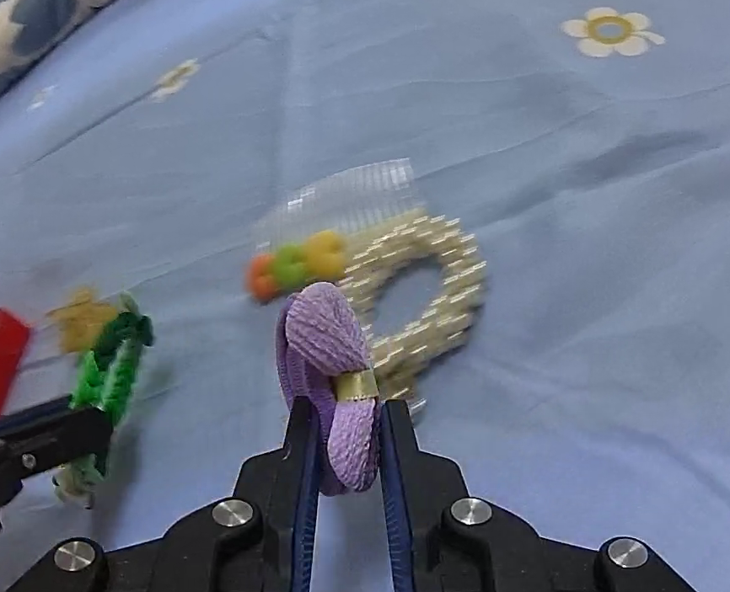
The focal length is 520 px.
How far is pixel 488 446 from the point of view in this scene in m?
0.149

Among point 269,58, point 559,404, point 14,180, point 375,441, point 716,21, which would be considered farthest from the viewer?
point 14,180

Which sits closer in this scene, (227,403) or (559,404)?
(559,404)

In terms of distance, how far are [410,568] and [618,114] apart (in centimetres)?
19.3

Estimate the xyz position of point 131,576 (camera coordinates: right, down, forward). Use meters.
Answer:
(-0.035, 0.043, 0.064)

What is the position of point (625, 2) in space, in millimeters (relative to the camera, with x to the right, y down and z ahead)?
(141, -154, 219)

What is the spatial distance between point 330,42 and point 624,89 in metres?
0.190

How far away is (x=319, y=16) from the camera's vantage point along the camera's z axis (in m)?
0.330

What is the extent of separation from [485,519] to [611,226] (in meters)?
0.129

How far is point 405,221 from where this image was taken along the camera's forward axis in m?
0.204

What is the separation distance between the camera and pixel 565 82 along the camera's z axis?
20.9cm

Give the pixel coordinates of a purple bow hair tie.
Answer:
(333, 365)

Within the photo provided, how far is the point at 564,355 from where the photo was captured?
6.03 inches

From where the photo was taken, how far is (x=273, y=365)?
7.87 inches

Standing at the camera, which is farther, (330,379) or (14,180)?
(14,180)

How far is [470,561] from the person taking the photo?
0.071 meters

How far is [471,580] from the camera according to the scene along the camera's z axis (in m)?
0.067

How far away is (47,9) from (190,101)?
596 millimetres
